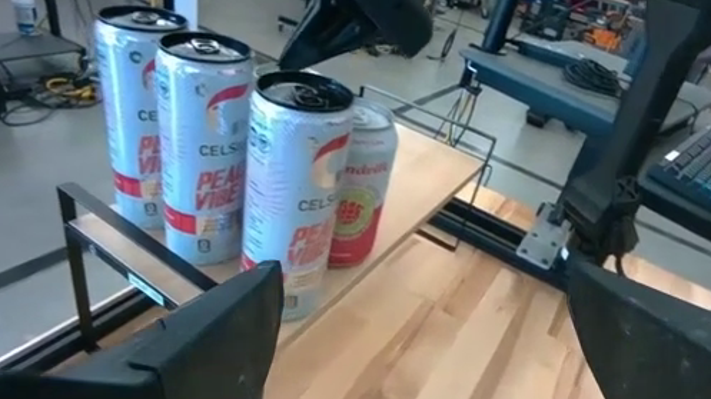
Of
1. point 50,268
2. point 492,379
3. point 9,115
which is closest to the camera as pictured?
point 492,379

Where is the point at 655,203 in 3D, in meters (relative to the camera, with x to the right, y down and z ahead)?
(0.550, 0.008, 0.807)

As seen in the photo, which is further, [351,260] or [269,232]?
[351,260]

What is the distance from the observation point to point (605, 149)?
0.537 m

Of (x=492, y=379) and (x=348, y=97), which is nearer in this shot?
(x=348, y=97)

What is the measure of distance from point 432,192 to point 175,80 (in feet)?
0.963

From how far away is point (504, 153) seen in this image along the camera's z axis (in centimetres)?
297.7

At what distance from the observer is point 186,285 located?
12.94 inches

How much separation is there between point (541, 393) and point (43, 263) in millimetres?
1712

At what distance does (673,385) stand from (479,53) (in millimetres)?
1103

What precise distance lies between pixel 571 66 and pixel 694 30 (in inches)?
25.03

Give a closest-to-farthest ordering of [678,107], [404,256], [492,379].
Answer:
1. [492,379]
2. [404,256]
3. [678,107]

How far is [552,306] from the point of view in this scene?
587mm

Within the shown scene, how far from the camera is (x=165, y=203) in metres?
0.336

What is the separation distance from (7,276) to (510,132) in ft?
9.584

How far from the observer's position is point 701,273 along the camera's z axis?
7.245 feet

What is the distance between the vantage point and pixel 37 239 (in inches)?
68.14

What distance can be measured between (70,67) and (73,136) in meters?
0.840

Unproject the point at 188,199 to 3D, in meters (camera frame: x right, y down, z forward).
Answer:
(-0.111, 0.000, 0.317)

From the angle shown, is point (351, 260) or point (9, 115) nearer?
point (351, 260)

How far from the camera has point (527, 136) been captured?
3.296 m

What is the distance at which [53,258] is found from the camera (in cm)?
166.2

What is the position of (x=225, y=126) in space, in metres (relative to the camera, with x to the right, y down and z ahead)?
(-0.080, -0.045, 0.293)
